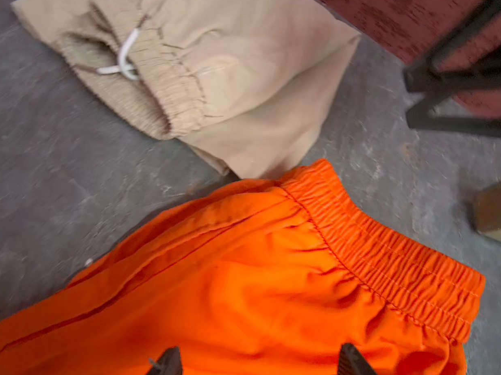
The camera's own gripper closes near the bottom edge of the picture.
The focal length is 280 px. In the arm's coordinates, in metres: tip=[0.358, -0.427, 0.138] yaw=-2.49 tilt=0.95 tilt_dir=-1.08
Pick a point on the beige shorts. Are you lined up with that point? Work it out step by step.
Beige shorts: pixel (223, 58)
Where the gripper would land, going straight down: (224, 358)
Offset right in the image ≈ -0.016 m
Offset up in the image ≈ 0.240 m
Image right, in the arm's axes = (cos(yaw), sin(yaw)) = (cos(-2.49), sin(-2.49)) = (-0.795, -0.606)
Image up, in the arm's axes = (-sin(yaw), cos(yaw)) = (0.606, -0.795)
Move = offset right * image right + offset up * image up = -0.016 * (-0.795, -0.606) + 0.240 * (0.606, -0.795) = (0.158, -0.181) m
New position = tip + move = (0.358, -0.427) + (0.158, -0.181) = (0.516, -0.608) m
Length of the move = sqrt(0.158^2 + (-0.181)^2) = 0.240 m
Lined up (within 0.02 m)? 0.240 >= 0.02, so no
